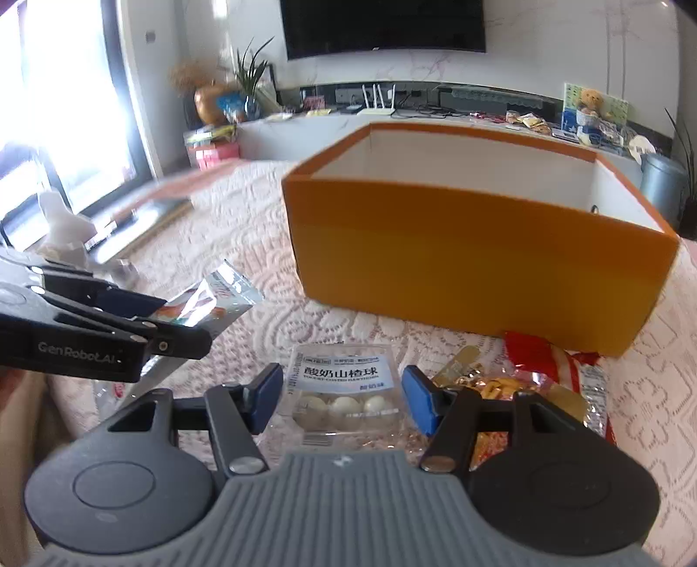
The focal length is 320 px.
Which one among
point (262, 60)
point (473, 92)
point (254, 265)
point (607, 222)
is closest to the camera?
point (607, 222)

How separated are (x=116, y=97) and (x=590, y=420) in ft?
10.03

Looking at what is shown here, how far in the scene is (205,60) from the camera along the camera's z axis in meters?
1.90

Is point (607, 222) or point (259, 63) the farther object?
point (259, 63)

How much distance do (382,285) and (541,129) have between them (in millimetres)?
1578

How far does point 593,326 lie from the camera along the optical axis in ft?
0.63

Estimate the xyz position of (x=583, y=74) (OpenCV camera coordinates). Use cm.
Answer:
(121.3, -111.8, 102.2)

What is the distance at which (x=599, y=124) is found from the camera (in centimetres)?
107.6

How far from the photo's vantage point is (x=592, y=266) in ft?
0.55

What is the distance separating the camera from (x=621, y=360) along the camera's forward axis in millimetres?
197

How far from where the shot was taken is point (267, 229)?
41.3cm

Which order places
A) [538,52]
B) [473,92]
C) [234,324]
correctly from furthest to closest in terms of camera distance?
[473,92]
[538,52]
[234,324]

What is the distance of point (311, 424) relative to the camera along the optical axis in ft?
0.40

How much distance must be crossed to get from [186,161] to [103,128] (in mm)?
842

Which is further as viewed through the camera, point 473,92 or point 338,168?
point 473,92

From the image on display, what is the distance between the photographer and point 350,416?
12.4cm

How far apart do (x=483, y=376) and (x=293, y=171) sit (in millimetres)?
200

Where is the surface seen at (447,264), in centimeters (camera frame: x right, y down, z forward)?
(6.9, -2.1, 21.2)

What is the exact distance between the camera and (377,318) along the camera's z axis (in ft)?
0.89

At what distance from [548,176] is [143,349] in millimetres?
407

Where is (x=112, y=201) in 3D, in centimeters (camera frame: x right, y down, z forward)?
(-190.2, -75.8, 208.9)

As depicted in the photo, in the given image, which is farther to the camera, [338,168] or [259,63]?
[259,63]

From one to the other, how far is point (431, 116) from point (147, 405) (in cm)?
175.8
